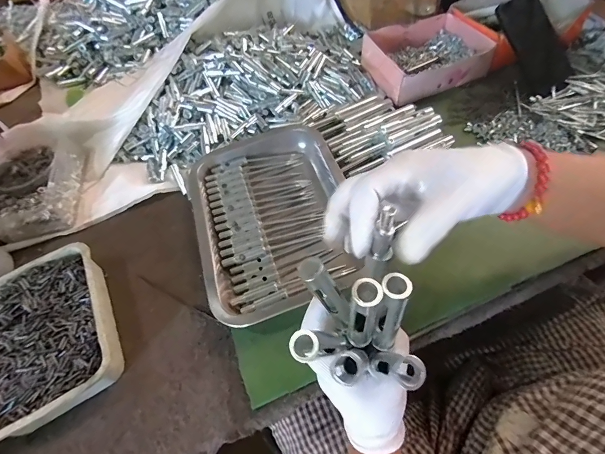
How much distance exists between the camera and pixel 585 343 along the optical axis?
0.436m

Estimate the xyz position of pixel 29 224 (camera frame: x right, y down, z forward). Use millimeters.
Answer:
(-361, -6, 472)

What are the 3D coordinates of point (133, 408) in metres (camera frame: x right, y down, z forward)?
(-0.164, 0.176, 0.352)

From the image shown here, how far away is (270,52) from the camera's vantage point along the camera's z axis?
1.858 ft

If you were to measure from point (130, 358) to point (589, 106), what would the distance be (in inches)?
26.19

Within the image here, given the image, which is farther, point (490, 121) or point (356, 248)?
point (490, 121)

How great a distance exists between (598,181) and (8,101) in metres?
0.892

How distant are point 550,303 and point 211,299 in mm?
453

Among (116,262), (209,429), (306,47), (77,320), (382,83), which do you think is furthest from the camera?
(306,47)

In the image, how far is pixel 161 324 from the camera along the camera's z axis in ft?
1.296

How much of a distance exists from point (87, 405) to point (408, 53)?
2.172 feet

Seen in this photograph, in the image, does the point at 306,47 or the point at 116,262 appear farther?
the point at 306,47

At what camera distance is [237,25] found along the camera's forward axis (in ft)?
2.029

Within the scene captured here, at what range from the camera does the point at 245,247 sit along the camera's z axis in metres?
0.408

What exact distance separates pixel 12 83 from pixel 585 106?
3.197 ft

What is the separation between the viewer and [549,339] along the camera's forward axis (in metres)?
0.459

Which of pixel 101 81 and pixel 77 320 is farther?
pixel 101 81

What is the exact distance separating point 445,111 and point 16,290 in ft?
1.983

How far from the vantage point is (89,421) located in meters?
0.346

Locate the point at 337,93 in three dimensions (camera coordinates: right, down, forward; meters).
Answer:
(0.059, -0.220, 0.545)

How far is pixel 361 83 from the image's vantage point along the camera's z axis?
1.797ft

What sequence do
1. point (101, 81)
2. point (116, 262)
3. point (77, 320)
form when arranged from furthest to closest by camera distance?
point (101, 81), point (116, 262), point (77, 320)

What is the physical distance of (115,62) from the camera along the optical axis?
25.45 inches
